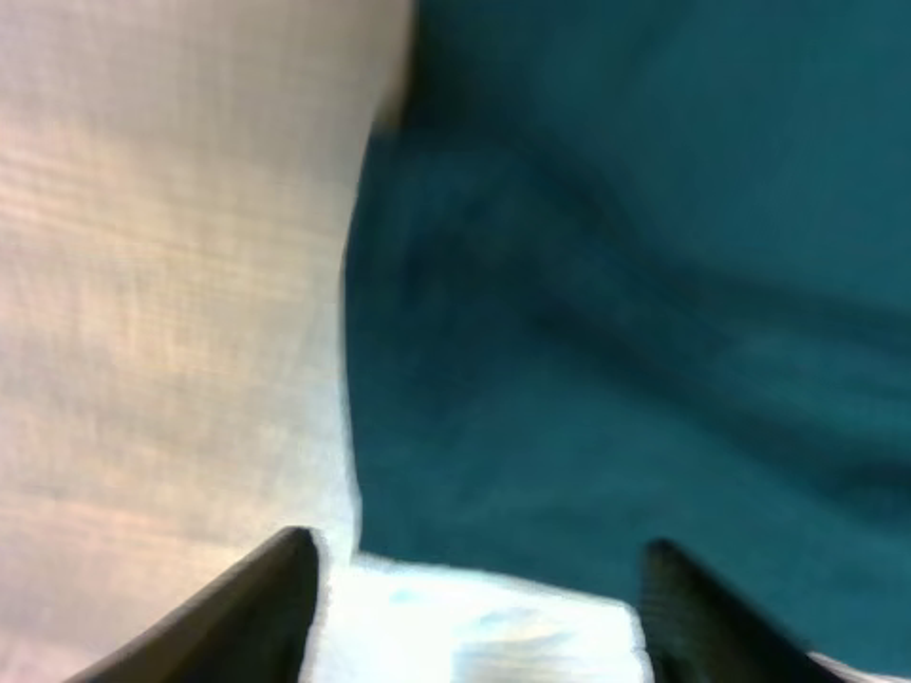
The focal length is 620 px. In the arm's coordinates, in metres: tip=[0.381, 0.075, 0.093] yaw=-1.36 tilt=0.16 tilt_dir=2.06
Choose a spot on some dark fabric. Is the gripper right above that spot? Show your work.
Dark fabric: at (718, 258)
Where the gripper would land: (532, 301)
Error right in the picture ≈ 0.049 m
Error up in the picture ≈ 0.016 m
Picture right, in the arm's axes = (cos(yaw), sin(yaw)) = (cos(-1.36), sin(-1.36)) = (0.209, -0.978)
Picture up, in the arm's axes = (-sin(yaw), cos(yaw)) = (0.978, 0.209)
Move = error right · picture right + error up · picture up = 0.049 · (0.209, -0.978) + 0.016 · (0.978, 0.209) = (0.026, -0.045) m
New position = tip + move = (0.381, 0.075) + (0.026, -0.045) = (0.407, 0.030) m
Distance to move = √(0.026² + (-0.045)²) = 0.052 m
Lined up (within 0.02 m)? 0.052 ≥ 0.02, so no
